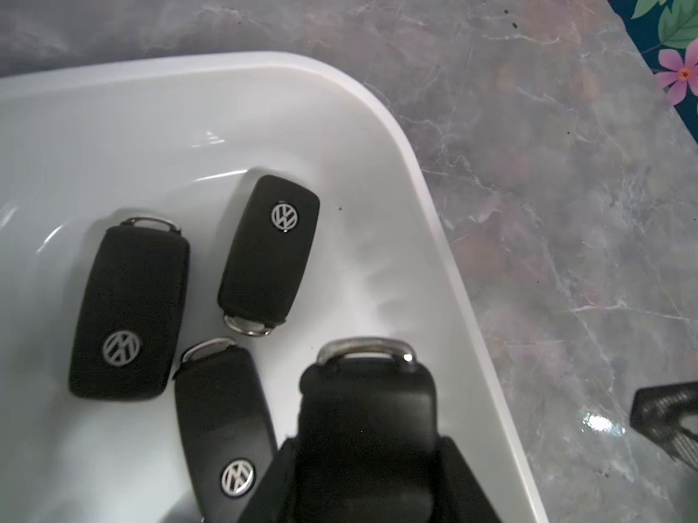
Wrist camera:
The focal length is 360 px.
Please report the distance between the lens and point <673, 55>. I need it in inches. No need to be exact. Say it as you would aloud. Fourteen inches.
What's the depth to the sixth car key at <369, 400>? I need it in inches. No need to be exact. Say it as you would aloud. Three inches.
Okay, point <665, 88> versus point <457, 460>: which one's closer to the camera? Point <457, 460>.
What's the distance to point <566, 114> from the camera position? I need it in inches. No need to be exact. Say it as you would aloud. Eleven inches.
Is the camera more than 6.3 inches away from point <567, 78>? Yes.
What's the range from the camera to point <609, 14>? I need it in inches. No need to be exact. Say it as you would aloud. Thirteen inches.
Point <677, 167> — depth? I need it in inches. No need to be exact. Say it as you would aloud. Thirteen inches.
